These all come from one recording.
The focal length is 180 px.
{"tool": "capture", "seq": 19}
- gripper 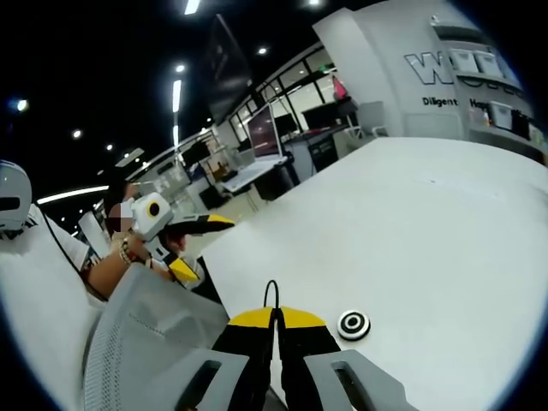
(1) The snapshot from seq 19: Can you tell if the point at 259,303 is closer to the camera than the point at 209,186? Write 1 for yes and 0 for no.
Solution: 1
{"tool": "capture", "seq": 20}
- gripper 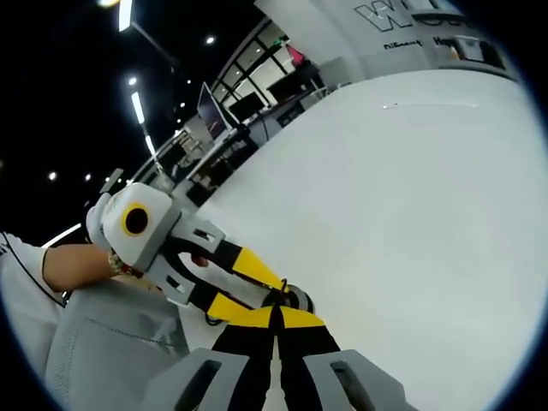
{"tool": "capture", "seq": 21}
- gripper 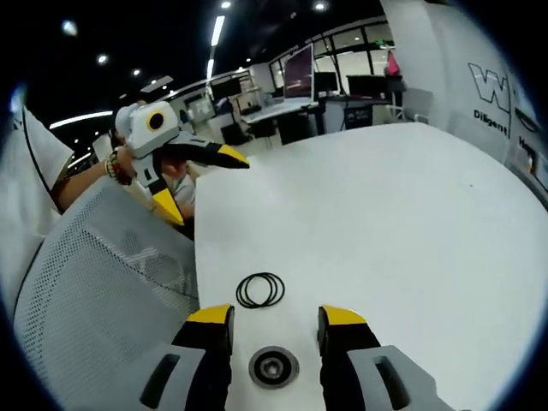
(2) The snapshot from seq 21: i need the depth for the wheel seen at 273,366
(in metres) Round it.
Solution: I'd say 0.11 meters.
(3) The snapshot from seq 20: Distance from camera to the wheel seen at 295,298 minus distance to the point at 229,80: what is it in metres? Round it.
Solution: Just about -3.42 meters.
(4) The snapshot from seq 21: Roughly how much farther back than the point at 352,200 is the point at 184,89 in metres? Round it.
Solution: That's about 3.54 meters.
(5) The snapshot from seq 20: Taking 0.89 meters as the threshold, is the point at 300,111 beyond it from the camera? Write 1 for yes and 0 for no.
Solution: 1
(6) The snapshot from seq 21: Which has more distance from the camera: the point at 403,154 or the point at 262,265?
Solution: It's the point at 403,154.
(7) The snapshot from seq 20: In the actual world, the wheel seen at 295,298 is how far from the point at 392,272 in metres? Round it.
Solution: ~0.08 meters
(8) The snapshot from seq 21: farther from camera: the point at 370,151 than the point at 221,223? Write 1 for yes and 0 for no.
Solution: 1
